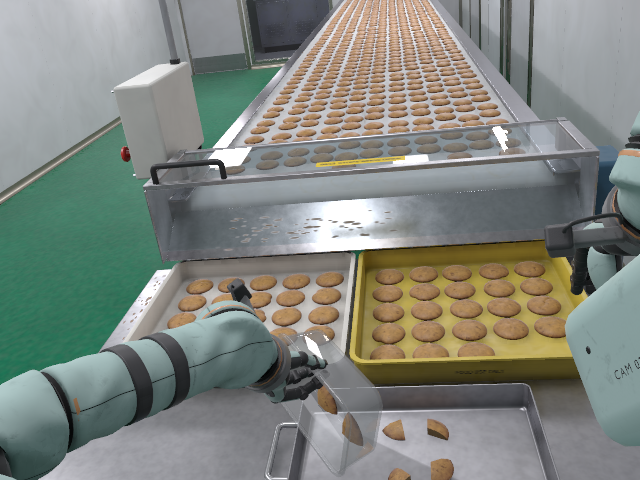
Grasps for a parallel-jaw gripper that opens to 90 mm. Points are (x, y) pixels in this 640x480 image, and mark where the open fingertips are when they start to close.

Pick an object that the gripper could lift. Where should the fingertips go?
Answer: [[436, 445], [440, 416]]

